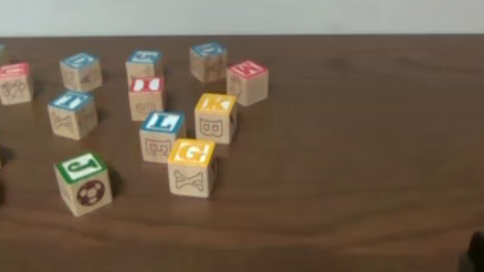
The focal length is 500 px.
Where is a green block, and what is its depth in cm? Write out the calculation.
Location: (87, 164)
Opposite edges: (61, 175), (101, 160)
Size in pixels = √((101 - 61)² + (175 - 160)²) = 43 px
Actual size ≈ 2.9 cm
Distance = focal length · actual size / size in pixels = 500 · 2.9 / 43 = 33.7 cm
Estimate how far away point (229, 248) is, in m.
0.32
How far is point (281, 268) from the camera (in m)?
0.30
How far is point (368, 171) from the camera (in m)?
0.38
